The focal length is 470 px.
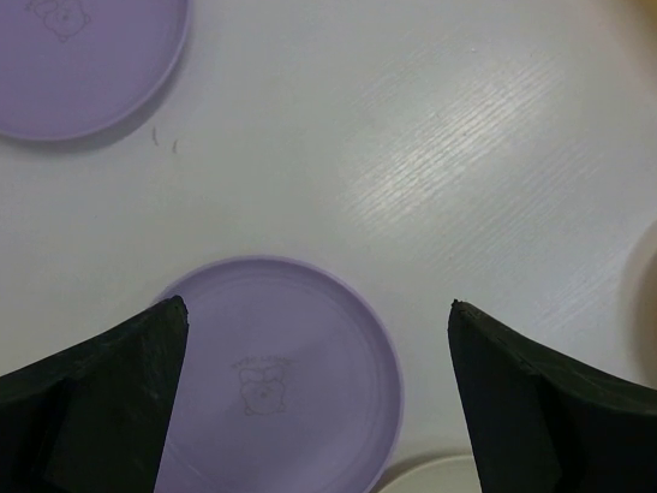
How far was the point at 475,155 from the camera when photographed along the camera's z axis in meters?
0.345

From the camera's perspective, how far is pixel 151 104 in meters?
0.347

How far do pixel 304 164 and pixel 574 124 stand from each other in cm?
20.3

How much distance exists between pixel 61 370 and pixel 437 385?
0.297 metres

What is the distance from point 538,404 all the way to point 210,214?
0.296 m

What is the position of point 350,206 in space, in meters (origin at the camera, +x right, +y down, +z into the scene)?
(0.016, -0.029, 0.345)

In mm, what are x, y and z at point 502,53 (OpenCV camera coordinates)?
(129, -143, 345)

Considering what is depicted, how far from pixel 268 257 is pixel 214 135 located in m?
0.101

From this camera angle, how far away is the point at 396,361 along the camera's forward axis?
12.75 inches

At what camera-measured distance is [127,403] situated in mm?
107

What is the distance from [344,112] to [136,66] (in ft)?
0.502

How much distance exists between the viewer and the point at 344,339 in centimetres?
34.0

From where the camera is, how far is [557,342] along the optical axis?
1.127ft

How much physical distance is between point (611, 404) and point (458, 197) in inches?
11.49

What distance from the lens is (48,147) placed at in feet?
1.141

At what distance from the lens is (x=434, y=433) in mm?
344

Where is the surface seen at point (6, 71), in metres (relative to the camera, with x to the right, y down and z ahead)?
(-0.232, -0.126, 0.344)

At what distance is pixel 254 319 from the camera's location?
1.118 feet
